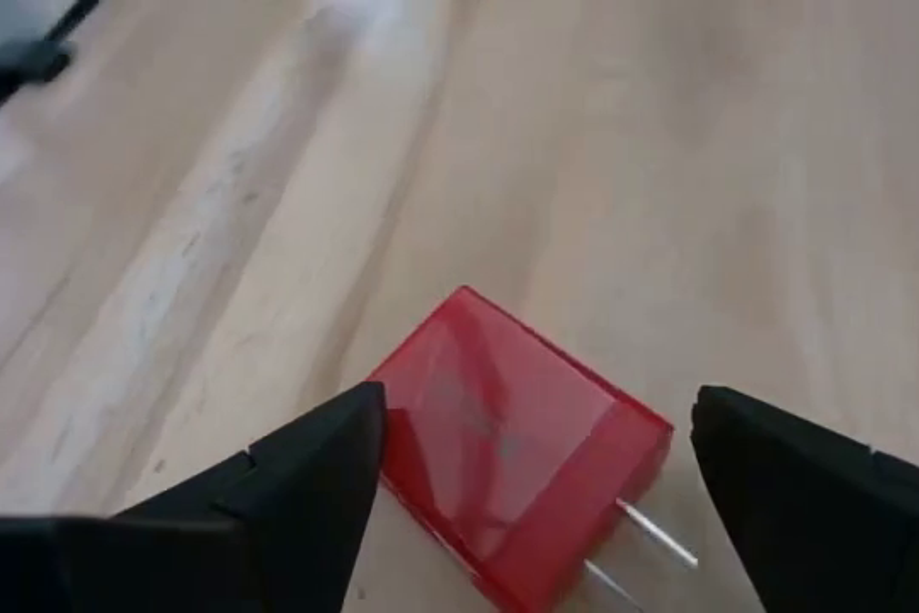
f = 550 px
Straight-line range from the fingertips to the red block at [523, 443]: 0.012 m.
